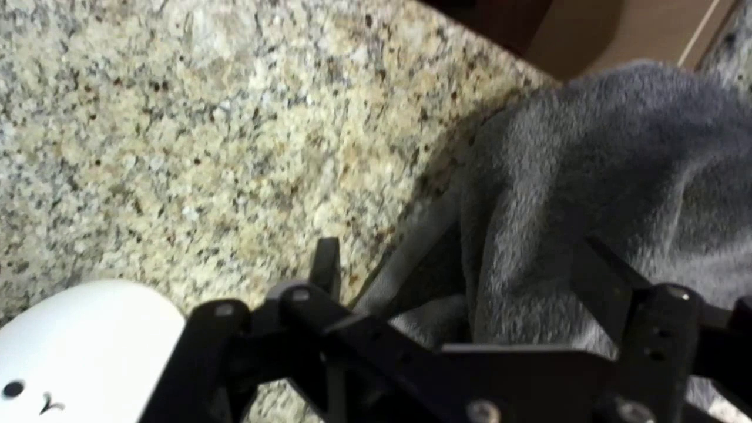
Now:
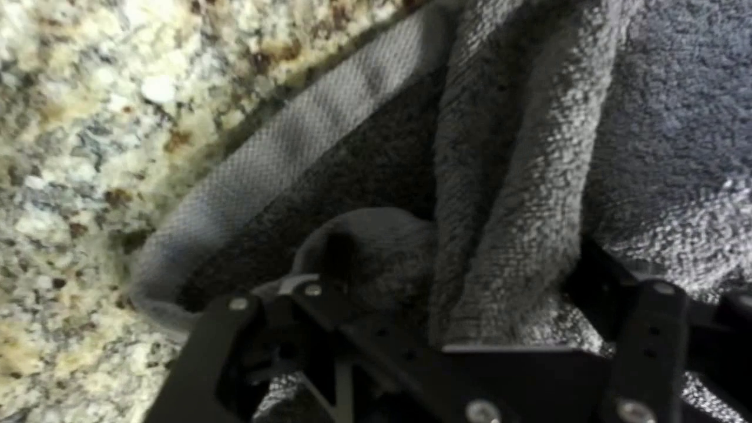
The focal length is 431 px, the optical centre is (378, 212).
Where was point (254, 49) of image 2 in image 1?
[375, 233]
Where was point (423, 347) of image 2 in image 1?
on the gripper
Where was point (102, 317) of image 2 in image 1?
hidden
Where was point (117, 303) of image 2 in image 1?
hidden
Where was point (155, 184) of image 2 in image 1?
[348, 299]
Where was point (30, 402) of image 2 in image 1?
hidden
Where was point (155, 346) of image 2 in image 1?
hidden
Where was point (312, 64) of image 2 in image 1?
[401, 232]
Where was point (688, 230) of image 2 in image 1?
hidden
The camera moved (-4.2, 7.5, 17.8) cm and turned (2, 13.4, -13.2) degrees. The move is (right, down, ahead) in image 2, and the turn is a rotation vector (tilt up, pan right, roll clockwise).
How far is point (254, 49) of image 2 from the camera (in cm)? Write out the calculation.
Match in image 1: (375, 233)
Lens distortion: small
Without the rotation = (375, 233) rotated by (-2, -13.4, 13.2) degrees = (266, 236)
Disparity in y = 236 - 49 = 187 px
Pixels from centre = 236 - 212 = 24 px
Depth = (focal length * move down - pixels from centre * move ahead) / disparity = (431 * 7.5 - 24 * 17.8) / 187 = (3232.5 - 427.2) / 187 = 2805.3 / 187 = 15.0 cm
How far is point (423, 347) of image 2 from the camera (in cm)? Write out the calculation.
Match in image 1: it moves with the camera, so can't triangulate
Depth by eye ≈ 8.8 cm
